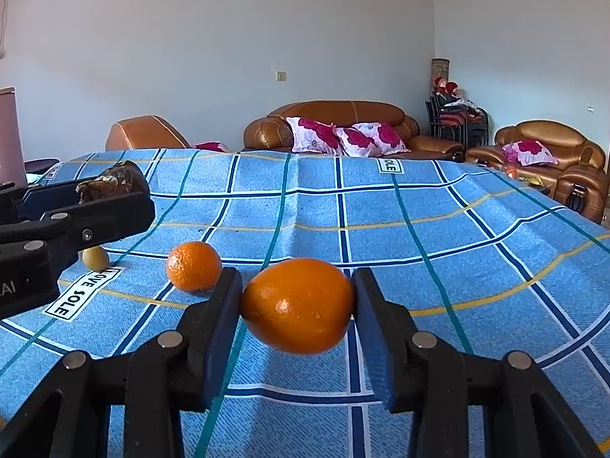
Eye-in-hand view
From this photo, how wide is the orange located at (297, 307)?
Roughly 3.7 centimeters
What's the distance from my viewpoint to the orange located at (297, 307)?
Roughly 10.0 centimeters
